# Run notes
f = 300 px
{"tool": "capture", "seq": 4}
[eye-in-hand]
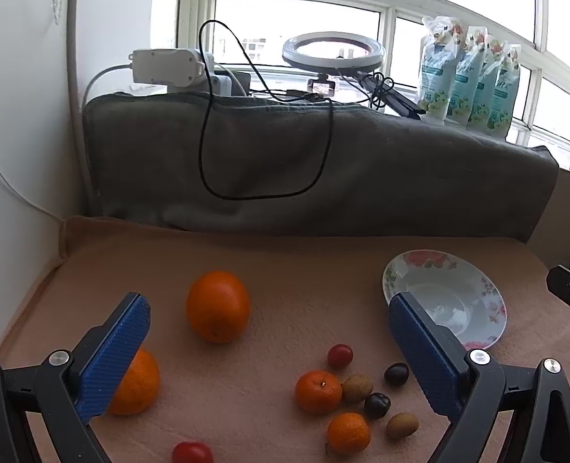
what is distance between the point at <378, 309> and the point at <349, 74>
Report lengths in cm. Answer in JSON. {"value_cm": 45.3}
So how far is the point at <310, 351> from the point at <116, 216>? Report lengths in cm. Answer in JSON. {"value_cm": 32.5}
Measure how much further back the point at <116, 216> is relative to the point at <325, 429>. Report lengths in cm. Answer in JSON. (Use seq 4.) {"value_cm": 17.5}
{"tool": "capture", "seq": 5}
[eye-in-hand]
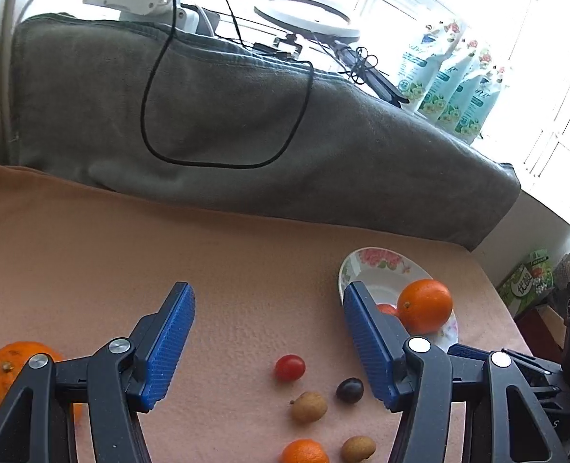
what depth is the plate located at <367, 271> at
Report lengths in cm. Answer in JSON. {"value_cm": 35.9}
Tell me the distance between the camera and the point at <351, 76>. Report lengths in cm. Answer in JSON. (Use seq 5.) {"value_cm": 36.9}
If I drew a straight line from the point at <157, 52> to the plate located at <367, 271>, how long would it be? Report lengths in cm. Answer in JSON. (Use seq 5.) {"value_cm": 33.9}
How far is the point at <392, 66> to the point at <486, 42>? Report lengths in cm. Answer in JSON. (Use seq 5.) {"value_cm": 23.4}
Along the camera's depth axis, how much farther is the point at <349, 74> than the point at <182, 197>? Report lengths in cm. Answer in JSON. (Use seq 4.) {"value_cm": 13.6}
